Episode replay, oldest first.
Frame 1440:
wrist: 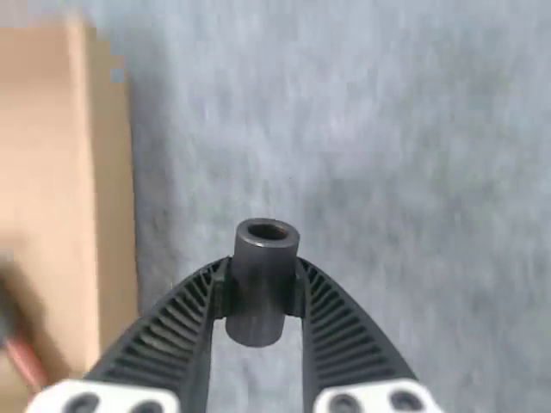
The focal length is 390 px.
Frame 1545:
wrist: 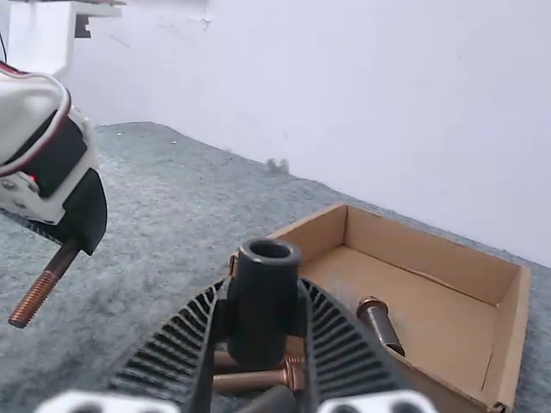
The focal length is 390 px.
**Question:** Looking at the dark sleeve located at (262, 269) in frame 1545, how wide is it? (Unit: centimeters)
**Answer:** about 2.1 cm

